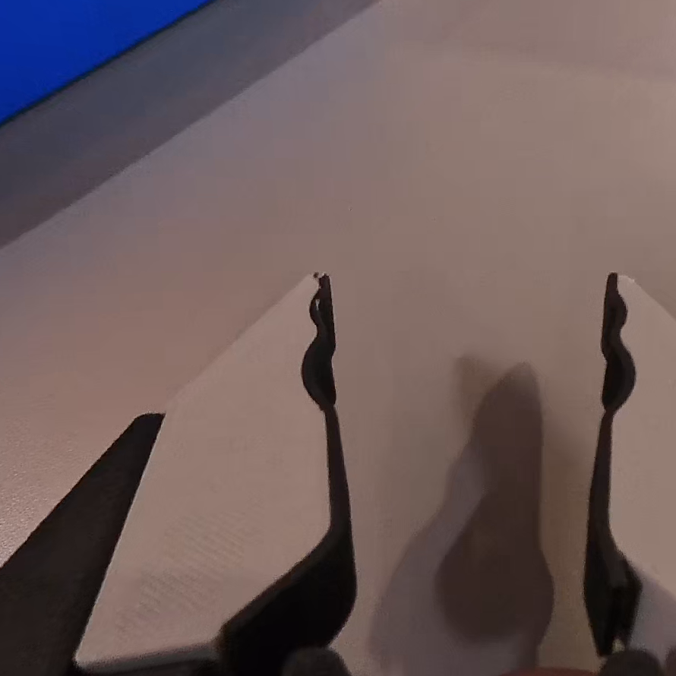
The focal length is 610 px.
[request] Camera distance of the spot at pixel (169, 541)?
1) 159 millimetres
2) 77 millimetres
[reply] 2
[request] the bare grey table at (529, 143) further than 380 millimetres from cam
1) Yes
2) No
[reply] 2
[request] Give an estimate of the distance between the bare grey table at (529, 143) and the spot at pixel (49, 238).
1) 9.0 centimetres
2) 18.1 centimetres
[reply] 2
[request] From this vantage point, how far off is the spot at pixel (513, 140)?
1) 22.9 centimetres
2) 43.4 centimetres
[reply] 1
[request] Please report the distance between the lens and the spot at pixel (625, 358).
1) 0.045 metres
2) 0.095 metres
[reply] 2
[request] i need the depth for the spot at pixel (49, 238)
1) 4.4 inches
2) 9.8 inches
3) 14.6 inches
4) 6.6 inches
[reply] 2
